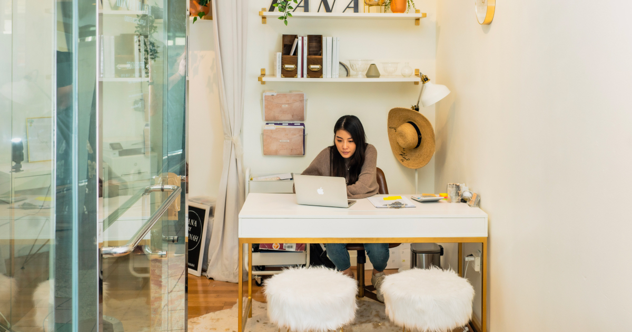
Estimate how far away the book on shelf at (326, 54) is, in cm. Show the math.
Opposite edges: (326, 37), (326, 77)
Actual span ≈ 28.5 cm
Span in pixels = 77 - 37 = 40 px
Focal length ≈ 430 px
Depth = focal length * actual span / span in pixels = 430 * 28.5 / 40 = 306.4 cm
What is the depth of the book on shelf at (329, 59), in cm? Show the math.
Opposite edges: (329, 36), (329, 77)
Actual span ≈ 28.9 cm
Span in pixels = 77 - 36 = 41 px
Depth = focal length * actual span / span in pixels = 430 * 28.9 / 41 = 303.1 cm
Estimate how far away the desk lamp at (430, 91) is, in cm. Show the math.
Opposite edges: (426, 75), (418, 111)
Actual span ≈ 22.7 cm
Span in pixels = sqrt((426 - 418)^2 + (111 - 75)^2) = 37 px
Depth = focal length * actual span / span in pixels = 430 * 22.7 / 37 = 263.8 cm
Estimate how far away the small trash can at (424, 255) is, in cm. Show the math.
Opposite edges: (410, 254), (443, 254)
Actual span ≈ 19.1 cm
Span in pixels = 443 - 410 = 33 px
Depth = focal length * actual span / span in pixels = 430 * 19.1 / 33 = 248.9 cm
